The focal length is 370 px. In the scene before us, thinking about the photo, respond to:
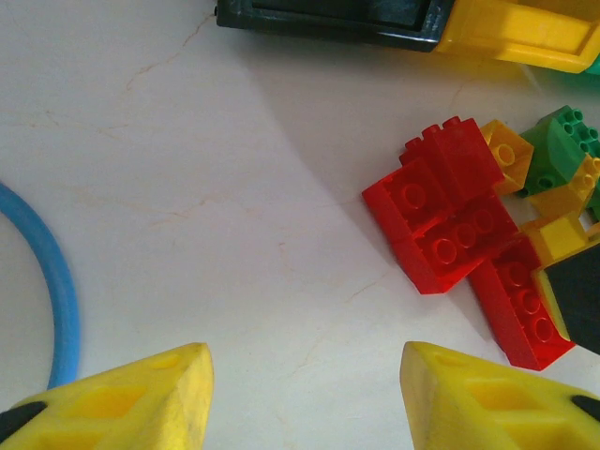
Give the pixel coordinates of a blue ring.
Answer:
[59,282]

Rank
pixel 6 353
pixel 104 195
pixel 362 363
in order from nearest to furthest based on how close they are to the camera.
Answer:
pixel 6 353 → pixel 104 195 → pixel 362 363

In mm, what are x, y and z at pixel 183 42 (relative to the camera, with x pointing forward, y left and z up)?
(188, 60, 93)

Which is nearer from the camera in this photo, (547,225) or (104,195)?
(104,195)

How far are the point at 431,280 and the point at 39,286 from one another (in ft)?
0.56

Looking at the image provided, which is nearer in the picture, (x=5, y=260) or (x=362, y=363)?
(x=5, y=260)

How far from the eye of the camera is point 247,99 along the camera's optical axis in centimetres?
19.2

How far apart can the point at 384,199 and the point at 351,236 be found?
0.03m

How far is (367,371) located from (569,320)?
0.09 metres

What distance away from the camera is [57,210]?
0.15 meters

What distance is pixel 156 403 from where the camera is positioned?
2.51 inches

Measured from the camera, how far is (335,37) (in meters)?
0.19

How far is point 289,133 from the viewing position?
195mm

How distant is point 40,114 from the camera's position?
0.16 m

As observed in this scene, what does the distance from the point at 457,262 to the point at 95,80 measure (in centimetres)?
19.6

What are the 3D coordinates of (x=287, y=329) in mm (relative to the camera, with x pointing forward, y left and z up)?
(173, 6, -49)

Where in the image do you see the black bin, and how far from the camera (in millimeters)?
(329, 20), 179 millimeters

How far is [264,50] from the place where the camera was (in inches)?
7.95

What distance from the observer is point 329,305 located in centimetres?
18.2
